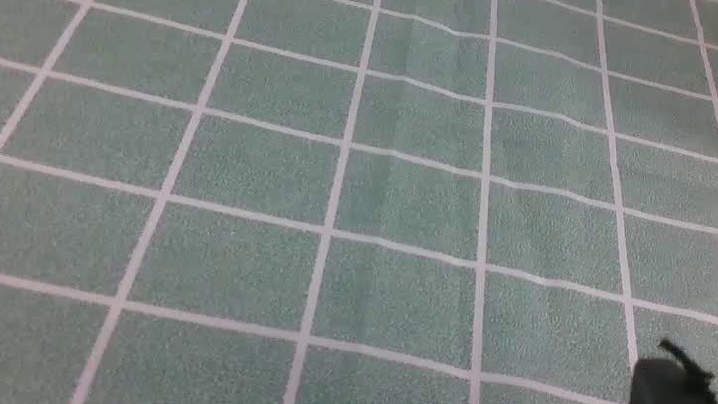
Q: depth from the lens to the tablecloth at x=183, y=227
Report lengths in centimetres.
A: 25.6 cm from the camera.
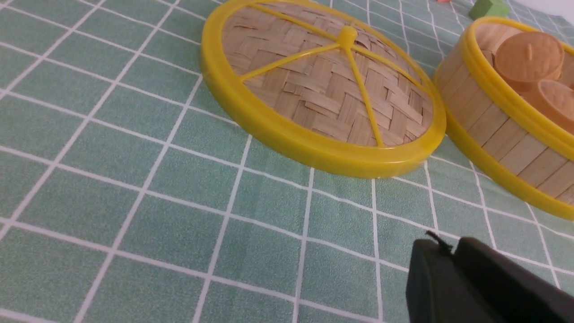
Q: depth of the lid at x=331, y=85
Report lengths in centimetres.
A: 30.4 cm from the camera.
